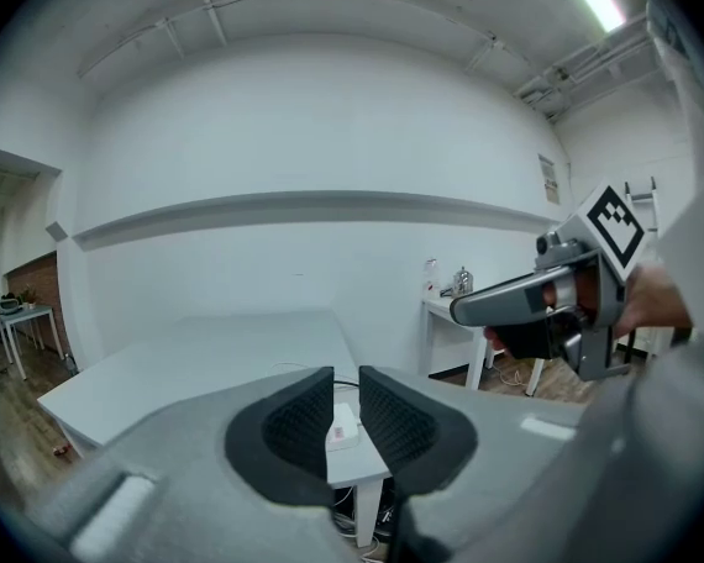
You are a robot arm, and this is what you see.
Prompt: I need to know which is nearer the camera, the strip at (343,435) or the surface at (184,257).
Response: Of the strip at (343,435) and the surface at (184,257), the shallower in depth is the strip at (343,435).

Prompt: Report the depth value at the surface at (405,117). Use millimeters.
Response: The distance from the camera to the surface at (405,117) is 1045 millimeters.

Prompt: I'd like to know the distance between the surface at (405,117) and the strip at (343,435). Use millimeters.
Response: Measured in 3D, the distance from the surface at (405,117) to the strip at (343,435) is 1679 millimeters.

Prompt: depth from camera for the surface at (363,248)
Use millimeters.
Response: Measured from the camera, the surface at (363,248) is 1248 millimeters away.

